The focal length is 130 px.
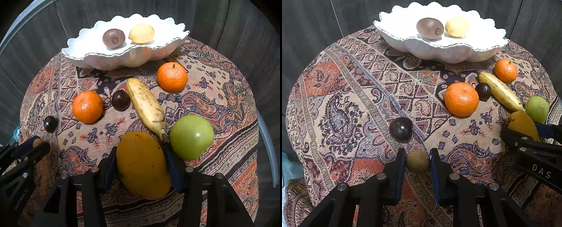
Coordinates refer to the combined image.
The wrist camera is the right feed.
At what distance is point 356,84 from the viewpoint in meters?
0.200

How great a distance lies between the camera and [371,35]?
293 mm

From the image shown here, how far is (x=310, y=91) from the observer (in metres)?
0.194

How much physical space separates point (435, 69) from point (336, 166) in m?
0.215

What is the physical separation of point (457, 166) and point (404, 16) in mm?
360

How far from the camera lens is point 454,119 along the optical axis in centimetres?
17.1

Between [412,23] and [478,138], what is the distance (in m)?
0.318

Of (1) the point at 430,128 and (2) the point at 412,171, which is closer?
(2) the point at 412,171

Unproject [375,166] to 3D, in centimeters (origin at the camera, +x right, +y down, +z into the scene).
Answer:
(-5.3, 6.0, 13.6)

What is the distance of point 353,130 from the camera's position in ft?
0.514

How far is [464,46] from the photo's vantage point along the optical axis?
0.494ft

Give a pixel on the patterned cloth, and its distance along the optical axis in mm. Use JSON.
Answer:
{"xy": [351, 102], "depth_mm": 182}

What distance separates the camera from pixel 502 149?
14.6 centimetres

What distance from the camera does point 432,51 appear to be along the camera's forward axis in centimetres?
17.6

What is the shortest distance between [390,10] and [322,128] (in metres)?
0.492

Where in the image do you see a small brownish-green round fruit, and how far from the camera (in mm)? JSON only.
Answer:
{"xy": [417, 161], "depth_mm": 103}

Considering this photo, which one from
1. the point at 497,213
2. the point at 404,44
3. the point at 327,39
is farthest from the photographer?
the point at 327,39

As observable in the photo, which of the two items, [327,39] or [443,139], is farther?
[327,39]

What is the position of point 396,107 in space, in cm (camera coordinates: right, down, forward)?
(-3.5, -0.9, 17.8)

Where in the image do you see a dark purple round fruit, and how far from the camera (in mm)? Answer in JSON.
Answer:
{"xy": [400, 129], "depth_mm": 142}
